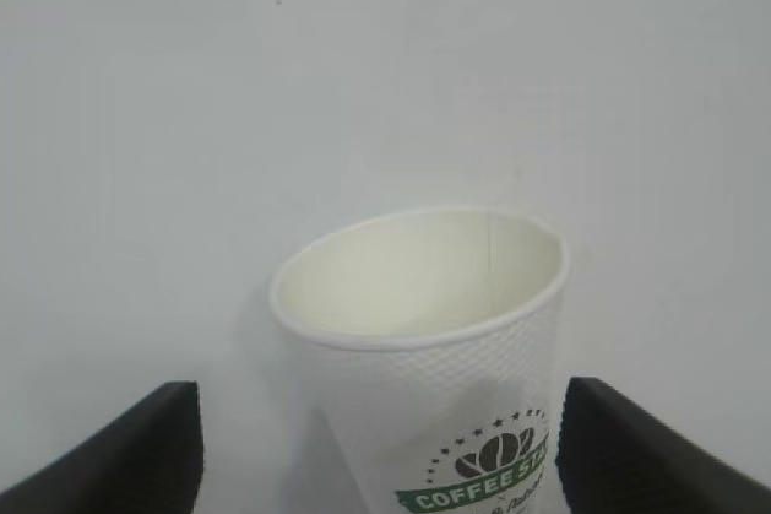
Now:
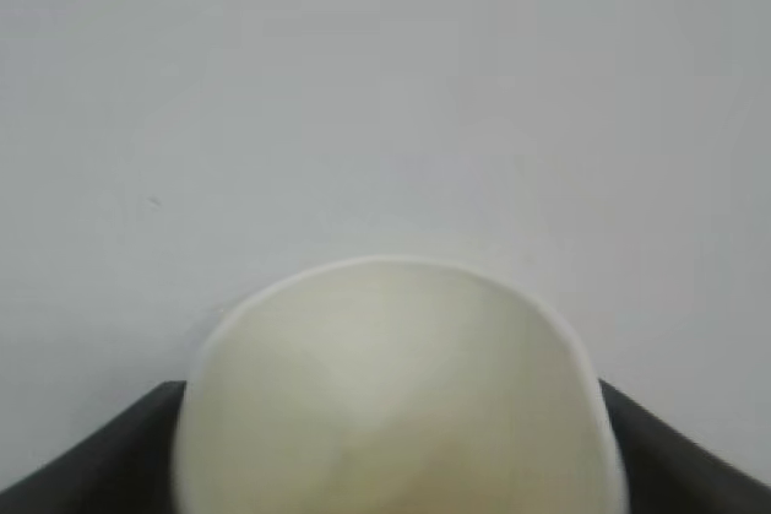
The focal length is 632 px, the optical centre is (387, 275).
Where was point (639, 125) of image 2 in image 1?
[568, 27]
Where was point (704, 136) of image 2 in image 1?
[621, 28]
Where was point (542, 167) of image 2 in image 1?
[497, 74]
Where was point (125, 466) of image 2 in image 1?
on the gripper
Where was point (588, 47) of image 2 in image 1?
out of view
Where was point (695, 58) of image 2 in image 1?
out of view
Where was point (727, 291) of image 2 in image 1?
[660, 154]
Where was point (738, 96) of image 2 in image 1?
out of view
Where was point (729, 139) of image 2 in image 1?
[642, 26]
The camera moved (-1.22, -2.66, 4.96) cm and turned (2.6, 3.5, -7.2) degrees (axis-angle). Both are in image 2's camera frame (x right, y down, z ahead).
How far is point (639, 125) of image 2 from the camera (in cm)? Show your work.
In image 1: (568, 27)
Lens distortion: small
With the camera's turn undone = (568, 27) rotated by (-2.6, -3.5, 7.2) degrees = (551, 85)
Shift in x = 551 − 639 = -88 px
Pixels from centre = 551 − 387 = 164 px
Depth = (focal length × move right − pixels from centre × move ahead) / shift = (632 × (-1.22) − 164 × 4.96) / (-88) = (-771.04 − 813.44) / (-88) = -1584.48 / (-88) = 18.0 cm
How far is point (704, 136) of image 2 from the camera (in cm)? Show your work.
In image 1: (621, 28)
Lens distortion: small
With the camera's turn undone = (621, 28) rotated by (-2.6, -3.5, 7.2) degrees = (601, 93)
Shift in x = 601 − 704 = -103 px
Pixels from centre = 601 − 387 = 214 px
Depth = (focal length × move right − pixels from centre × move ahead) / shift = (632 × (-1.22) − 214 × 4.96) / (-103) = (-771.04 − 1061.44) / (-103) = -1832.48 / (-103) = 17.8 cm
